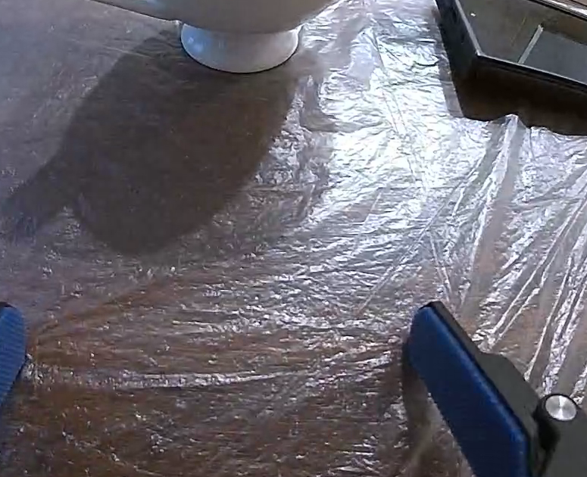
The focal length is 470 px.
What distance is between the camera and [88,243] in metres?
0.117

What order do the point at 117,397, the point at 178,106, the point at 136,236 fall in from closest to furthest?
the point at 117,397 → the point at 136,236 → the point at 178,106

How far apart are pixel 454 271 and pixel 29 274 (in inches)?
4.62

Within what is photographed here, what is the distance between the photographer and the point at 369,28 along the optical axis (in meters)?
0.179

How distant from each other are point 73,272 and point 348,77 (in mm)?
115

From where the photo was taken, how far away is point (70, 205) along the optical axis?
12.2 centimetres

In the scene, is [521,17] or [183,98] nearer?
[183,98]

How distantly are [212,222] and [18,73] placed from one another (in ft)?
0.327

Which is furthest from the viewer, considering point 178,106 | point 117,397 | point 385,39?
point 385,39

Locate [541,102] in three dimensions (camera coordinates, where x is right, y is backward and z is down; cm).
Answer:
(10.6, -17.0, -5.2)

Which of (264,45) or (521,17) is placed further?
(521,17)

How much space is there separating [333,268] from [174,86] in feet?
0.270

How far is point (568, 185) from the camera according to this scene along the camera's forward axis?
0.500 feet

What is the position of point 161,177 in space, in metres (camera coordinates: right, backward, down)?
(-0.038, -0.131, -0.018)

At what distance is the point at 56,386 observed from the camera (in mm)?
98

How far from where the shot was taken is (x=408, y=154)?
148 millimetres

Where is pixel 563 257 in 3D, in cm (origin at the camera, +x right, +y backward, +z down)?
(9.1, -13.7, 0.8)

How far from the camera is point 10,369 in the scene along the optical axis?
91mm

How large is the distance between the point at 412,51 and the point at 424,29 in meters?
0.021

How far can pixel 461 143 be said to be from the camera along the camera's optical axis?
0.154 meters

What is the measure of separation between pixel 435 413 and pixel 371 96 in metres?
0.107

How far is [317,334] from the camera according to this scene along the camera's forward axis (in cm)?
11.5

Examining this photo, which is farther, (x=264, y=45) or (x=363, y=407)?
(x=264, y=45)
